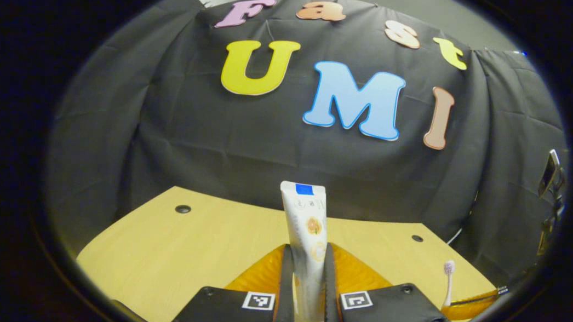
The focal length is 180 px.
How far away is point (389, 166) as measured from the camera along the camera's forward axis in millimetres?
626

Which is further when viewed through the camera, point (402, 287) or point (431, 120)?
point (431, 120)

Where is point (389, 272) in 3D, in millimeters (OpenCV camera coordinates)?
(279, 353, 328)

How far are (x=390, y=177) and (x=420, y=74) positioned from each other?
598 millimetres

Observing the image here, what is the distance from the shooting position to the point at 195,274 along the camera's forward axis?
10.54 inches

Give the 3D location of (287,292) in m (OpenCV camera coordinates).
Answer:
(-0.002, 0.079, 0.069)

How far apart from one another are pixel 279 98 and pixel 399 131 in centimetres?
50.2

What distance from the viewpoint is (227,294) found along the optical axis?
0.06 m

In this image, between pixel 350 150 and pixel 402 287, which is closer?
pixel 402 287

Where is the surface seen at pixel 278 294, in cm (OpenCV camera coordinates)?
(-0.7, 7.8, 6.6)

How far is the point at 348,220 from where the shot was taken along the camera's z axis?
662mm

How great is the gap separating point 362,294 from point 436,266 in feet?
2.00

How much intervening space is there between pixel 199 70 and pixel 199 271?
0.86 m

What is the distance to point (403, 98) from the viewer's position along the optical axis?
0.59 m

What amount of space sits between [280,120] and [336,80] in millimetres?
286

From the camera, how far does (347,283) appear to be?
0.07 m

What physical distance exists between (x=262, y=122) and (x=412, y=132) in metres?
0.62

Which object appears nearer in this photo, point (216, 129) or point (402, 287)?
point (402, 287)

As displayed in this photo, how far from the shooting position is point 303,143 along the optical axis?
647mm

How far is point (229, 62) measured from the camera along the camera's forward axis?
24.36 inches

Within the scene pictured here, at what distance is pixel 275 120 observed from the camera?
645 millimetres
